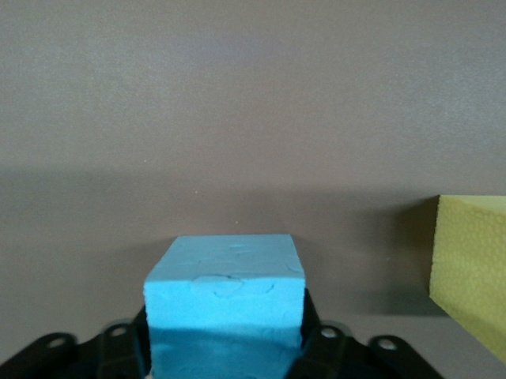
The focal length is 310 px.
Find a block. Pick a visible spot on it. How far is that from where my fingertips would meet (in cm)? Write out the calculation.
Where the fingertips would meet: at (234, 301), depth ~ 16.4 cm
Block: at (224, 295), depth ~ 11.7 cm
Forward = object depth - fingertip depth = 11.7 - 16.4 = -4.7 cm
Right of the fingertips ~ -0.1 cm
Down from the fingertips ~ -1.9 cm
Total distance = sqrt(forward**2 + right**2 + down**2) = sqrt((-4.7)**2 + (-0.1)**2 + (-1.9)**2) = 5.1 cm
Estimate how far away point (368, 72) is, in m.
0.152
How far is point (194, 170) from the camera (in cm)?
16.1
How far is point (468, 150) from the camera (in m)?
0.158
